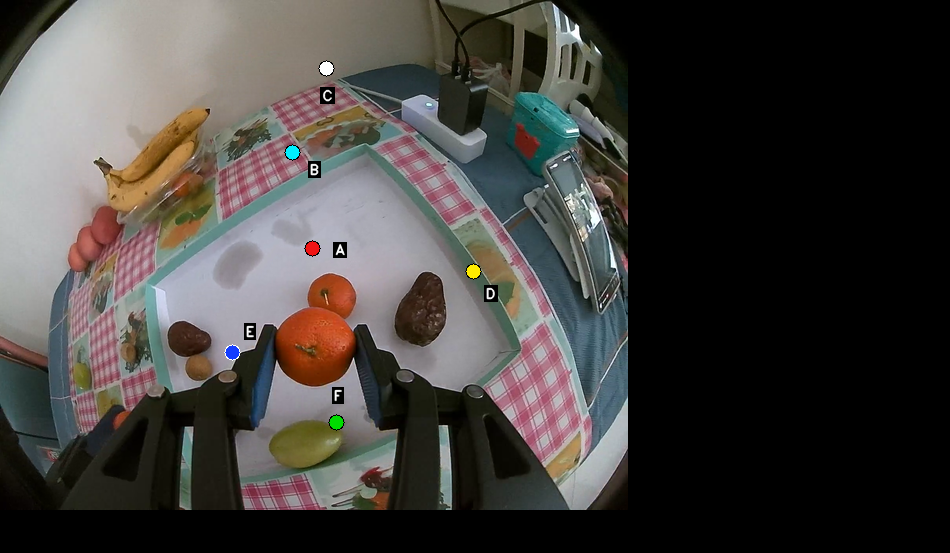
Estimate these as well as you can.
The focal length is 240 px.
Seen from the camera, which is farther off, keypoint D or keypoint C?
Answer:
keypoint C
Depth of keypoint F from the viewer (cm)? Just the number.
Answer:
15.4
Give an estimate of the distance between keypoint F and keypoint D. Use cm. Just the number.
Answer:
14.9
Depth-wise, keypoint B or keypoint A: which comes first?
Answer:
keypoint A
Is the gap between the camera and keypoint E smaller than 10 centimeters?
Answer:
No
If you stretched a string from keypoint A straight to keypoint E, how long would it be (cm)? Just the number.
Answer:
11.7
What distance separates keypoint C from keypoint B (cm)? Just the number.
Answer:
22.9
